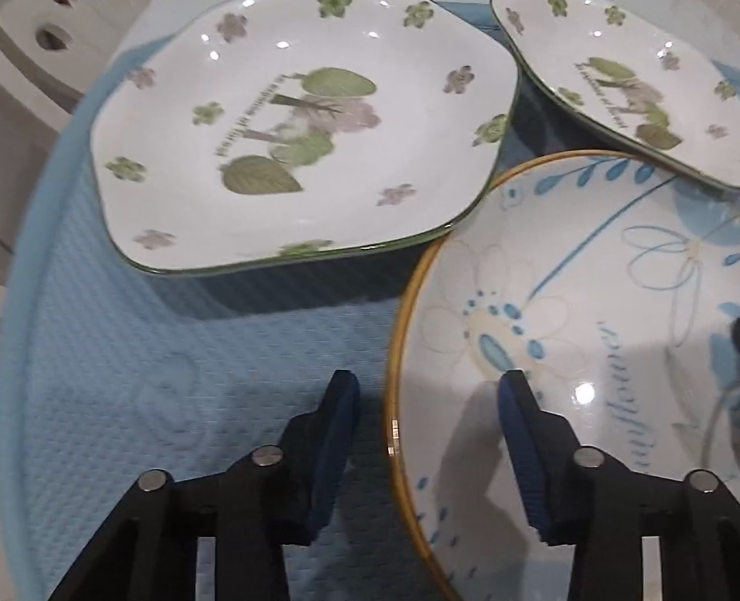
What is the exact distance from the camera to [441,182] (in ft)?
0.43

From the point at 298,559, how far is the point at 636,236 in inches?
7.00

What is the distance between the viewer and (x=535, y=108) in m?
0.17

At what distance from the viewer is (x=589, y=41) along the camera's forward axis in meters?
0.20

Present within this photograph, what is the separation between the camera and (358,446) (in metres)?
0.12

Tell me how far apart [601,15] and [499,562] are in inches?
12.65

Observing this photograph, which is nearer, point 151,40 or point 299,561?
point 299,561

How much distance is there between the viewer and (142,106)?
153mm

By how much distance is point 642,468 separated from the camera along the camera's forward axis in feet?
0.36

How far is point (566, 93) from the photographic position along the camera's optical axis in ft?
0.57

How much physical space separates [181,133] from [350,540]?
184 millimetres

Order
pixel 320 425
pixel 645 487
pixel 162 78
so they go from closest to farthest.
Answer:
pixel 645 487, pixel 320 425, pixel 162 78

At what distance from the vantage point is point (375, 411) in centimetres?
12.5

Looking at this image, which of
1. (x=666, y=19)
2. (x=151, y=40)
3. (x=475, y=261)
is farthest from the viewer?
(x=666, y=19)

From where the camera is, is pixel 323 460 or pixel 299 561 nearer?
pixel 323 460

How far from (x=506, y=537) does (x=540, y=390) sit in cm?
5.0

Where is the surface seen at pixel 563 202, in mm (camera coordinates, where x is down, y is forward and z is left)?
(-37, 135, -73)

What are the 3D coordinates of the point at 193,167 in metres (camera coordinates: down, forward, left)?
(-0.057, 0.158, 0.080)

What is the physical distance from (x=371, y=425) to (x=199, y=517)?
65 millimetres

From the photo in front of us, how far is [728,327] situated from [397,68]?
8.04 inches

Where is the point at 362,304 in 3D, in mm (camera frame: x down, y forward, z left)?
(1, 138, 3)

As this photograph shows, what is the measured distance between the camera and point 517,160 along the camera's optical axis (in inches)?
6.42
